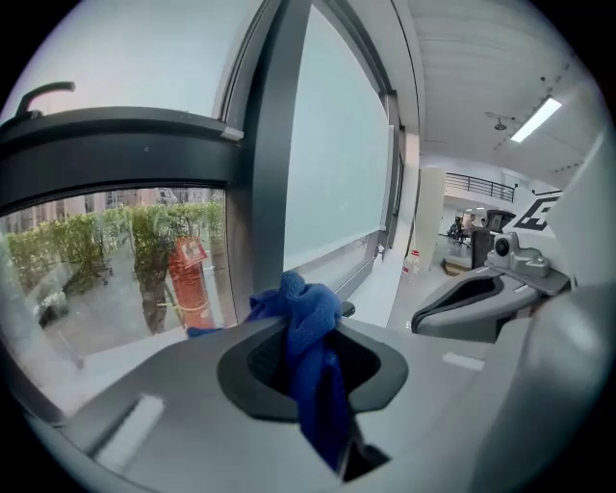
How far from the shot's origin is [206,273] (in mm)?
305

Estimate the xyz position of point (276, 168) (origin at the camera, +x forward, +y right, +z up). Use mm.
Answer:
(229, -51, 130)

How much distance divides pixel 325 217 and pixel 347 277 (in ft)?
2.149

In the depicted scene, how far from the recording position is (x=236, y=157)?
21.1 cm

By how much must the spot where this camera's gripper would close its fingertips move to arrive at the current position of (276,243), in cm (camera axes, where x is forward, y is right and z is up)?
(16.2, -6.5, 5.5)

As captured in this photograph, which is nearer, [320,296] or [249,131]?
[320,296]

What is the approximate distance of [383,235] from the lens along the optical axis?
1.623 metres

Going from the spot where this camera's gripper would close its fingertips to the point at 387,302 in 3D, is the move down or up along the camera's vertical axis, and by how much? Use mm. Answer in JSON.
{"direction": "down", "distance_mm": 386}

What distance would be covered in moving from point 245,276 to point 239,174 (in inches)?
7.39

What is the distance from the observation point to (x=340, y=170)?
2.075ft

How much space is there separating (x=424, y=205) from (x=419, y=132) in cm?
133.1

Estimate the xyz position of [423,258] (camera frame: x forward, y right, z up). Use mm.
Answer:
(2008, 1930, -242)

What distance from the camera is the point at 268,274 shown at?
274 millimetres

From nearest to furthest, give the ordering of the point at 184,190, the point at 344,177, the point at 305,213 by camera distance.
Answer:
the point at 184,190 → the point at 305,213 → the point at 344,177

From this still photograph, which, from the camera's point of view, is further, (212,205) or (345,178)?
(345,178)

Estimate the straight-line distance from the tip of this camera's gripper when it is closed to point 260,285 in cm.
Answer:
18.4

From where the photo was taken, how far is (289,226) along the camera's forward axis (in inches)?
18.13

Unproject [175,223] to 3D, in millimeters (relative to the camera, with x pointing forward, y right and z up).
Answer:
(234, -265, 41)

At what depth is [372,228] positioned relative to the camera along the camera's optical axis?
1.289 metres

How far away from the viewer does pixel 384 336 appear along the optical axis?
0.067 meters

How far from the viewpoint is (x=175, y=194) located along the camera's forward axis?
0.711ft

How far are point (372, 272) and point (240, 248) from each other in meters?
1.427

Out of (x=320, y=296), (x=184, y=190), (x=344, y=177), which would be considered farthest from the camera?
(x=344, y=177)

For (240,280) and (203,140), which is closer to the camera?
(203,140)

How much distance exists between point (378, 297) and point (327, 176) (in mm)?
951

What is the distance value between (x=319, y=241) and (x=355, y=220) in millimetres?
418

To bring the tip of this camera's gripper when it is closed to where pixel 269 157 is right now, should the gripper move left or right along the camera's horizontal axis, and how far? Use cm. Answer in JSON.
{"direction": "left", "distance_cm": 6.8}
